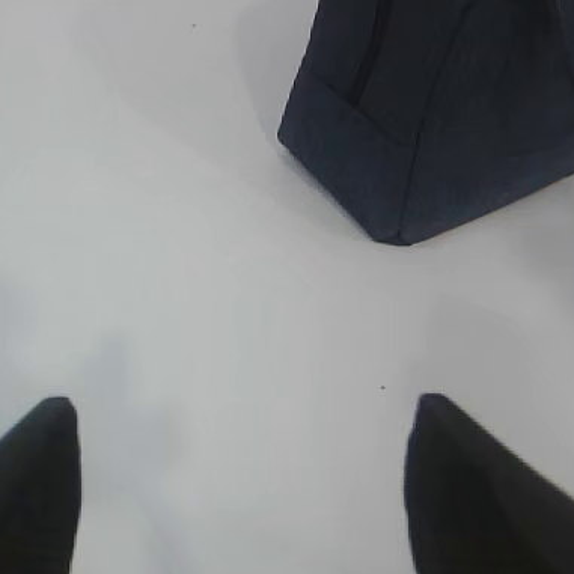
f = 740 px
tool-frame up/down offset to the lunch bag @ <485, 67>: up by 28 millimeters
L/R of the lunch bag @ <485, 67> w.r.t. gripper: right
gripper approach offset of the lunch bag @ <485, 67>: 291 millimeters
